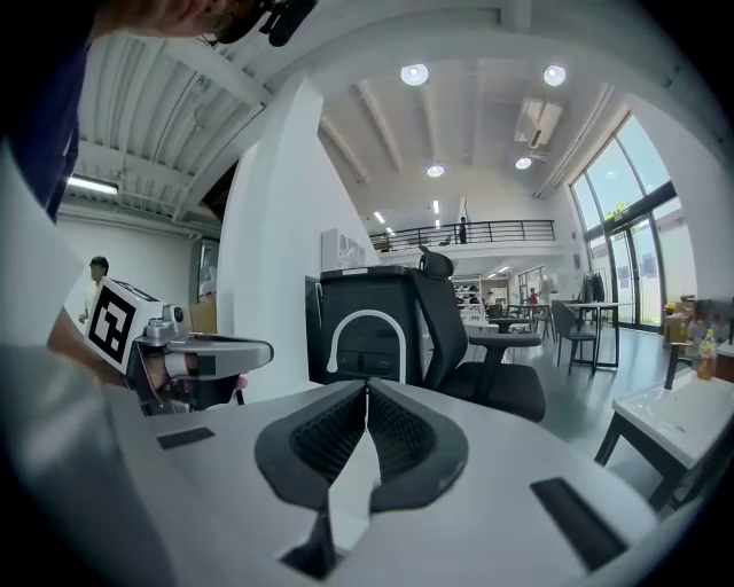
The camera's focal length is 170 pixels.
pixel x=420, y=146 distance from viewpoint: 430.8 centimetres
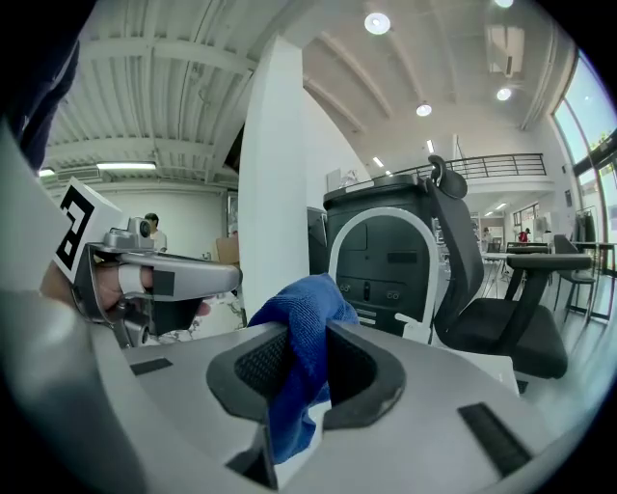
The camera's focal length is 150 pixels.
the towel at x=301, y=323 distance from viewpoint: 9.1 centimetres
